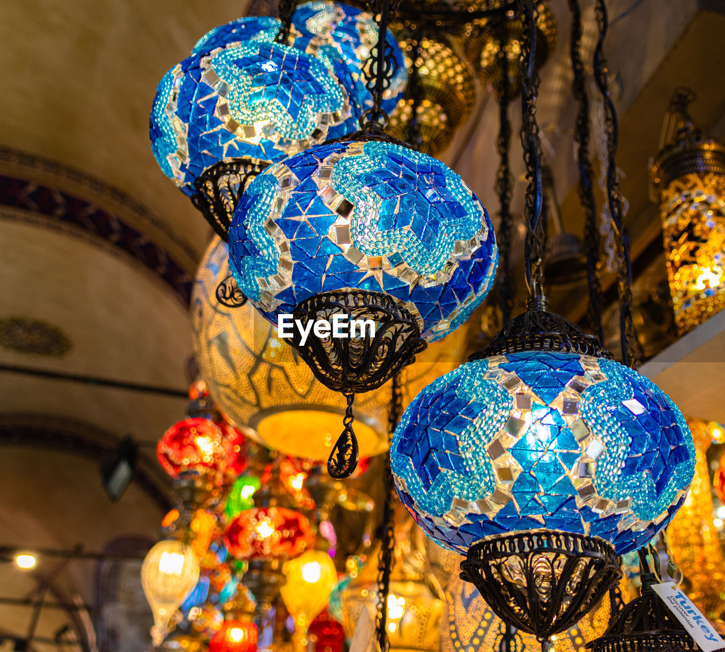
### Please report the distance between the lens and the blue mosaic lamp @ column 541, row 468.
That's 27.8 inches.

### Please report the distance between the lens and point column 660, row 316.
That's 50.6 inches.

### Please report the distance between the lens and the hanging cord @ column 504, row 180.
That's 42.5 inches.

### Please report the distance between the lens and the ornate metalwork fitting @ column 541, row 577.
That's 29.3 inches.

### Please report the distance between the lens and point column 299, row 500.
That's 73.6 inches.

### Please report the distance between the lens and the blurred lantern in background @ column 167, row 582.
That's 76.8 inches.

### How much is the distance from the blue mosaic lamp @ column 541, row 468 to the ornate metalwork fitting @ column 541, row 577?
About 3.5 inches.

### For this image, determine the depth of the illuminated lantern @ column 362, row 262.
That's 29.5 inches.

